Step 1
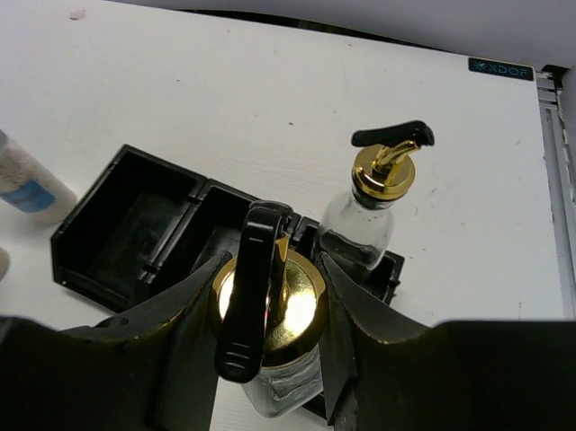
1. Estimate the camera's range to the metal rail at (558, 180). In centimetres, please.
53.5 cm
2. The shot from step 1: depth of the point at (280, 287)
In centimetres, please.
9.8 cm
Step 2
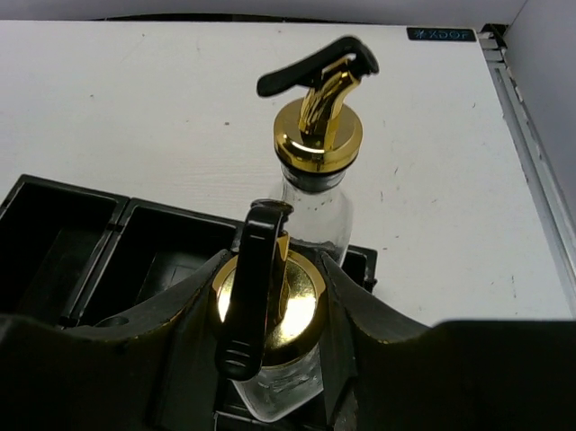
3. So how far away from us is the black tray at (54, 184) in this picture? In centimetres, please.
34.8 cm
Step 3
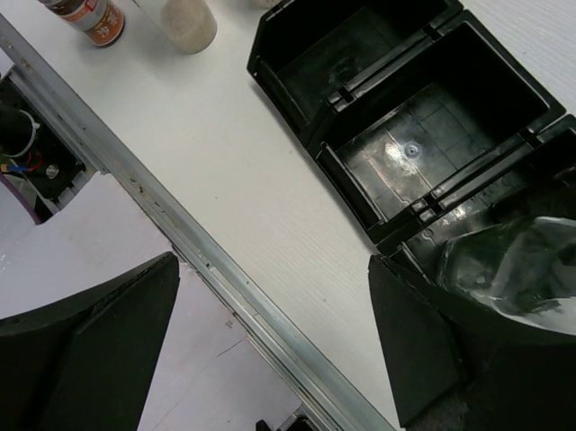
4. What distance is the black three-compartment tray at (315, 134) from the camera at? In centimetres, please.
34.3 cm
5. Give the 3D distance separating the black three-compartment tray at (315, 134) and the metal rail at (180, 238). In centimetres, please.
20.3 cm
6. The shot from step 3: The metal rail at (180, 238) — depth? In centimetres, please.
42.1 cm
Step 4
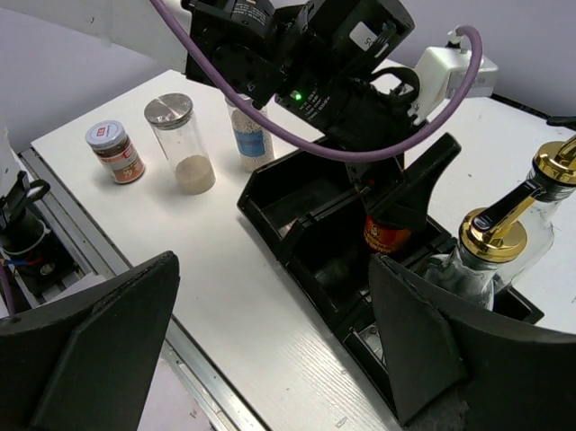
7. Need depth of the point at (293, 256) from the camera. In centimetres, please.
45.8 cm
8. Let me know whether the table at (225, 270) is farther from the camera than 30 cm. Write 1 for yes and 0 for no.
1
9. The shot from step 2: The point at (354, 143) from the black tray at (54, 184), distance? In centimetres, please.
33.5 cm
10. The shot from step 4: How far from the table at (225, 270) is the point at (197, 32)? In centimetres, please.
32.6 cm
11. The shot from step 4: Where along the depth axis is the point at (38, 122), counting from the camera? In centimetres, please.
74.9 cm
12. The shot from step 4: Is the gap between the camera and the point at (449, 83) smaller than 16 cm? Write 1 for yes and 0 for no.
0
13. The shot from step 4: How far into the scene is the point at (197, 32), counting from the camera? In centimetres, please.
25.4 cm
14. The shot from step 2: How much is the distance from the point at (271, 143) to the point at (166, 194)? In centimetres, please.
14.9 cm
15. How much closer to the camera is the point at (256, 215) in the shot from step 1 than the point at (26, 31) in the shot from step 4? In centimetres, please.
56.8 cm
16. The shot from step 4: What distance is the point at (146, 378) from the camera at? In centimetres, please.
11.6 cm
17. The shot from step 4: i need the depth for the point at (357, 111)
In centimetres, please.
30.5 cm
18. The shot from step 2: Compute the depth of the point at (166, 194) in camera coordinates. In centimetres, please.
43.4 cm
